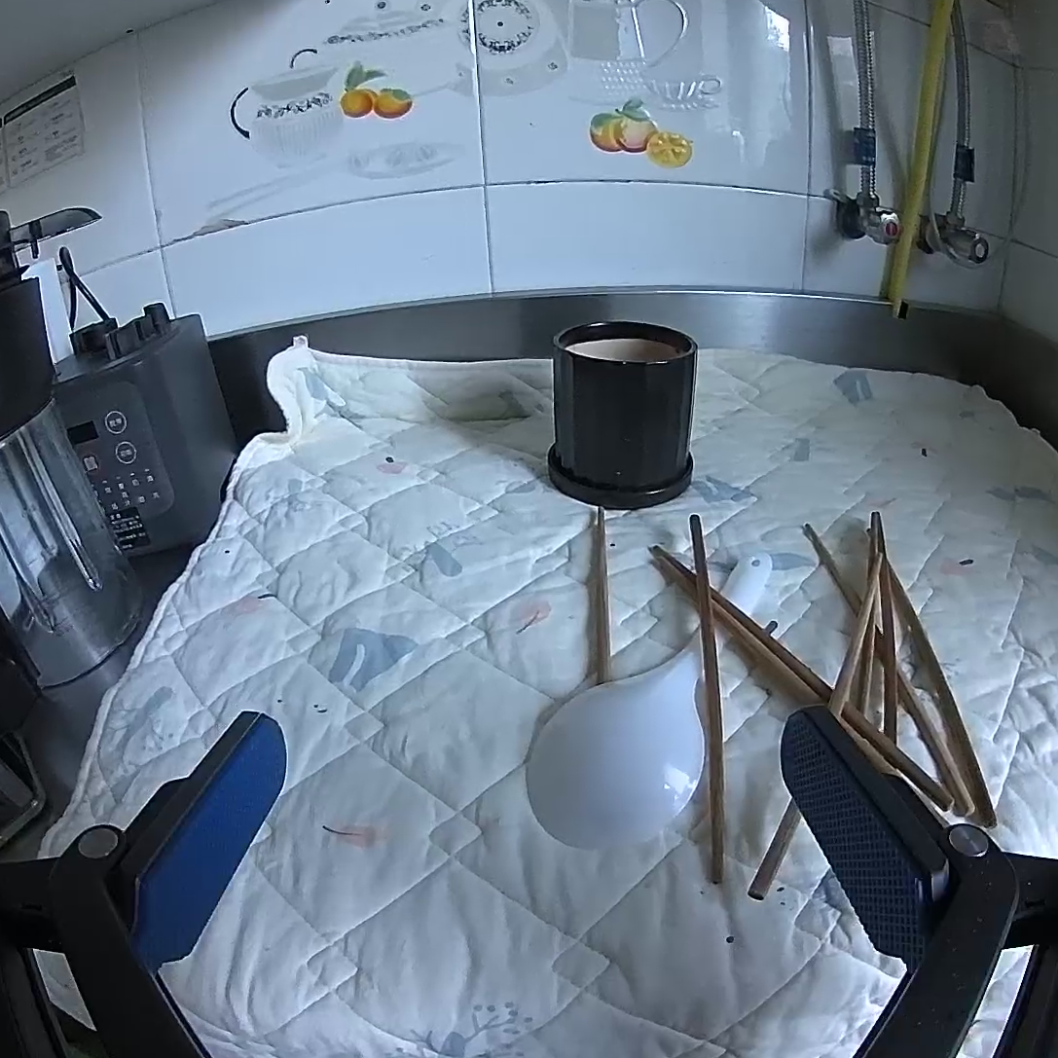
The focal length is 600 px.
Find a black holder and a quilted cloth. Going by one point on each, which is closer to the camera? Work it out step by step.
Black holder: pixel (625, 413), depth ≈ 38.7 cm
Quilted cloth: pixel (375, 602), depth ≈ 34.6 cm
Depths: 34.6 < 38.7
Answer: quilted cloth
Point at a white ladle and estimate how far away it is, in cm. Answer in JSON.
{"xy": [618, 763], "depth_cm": 24.8}
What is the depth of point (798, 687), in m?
0.268
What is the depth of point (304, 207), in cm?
46.2
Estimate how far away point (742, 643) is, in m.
0.301
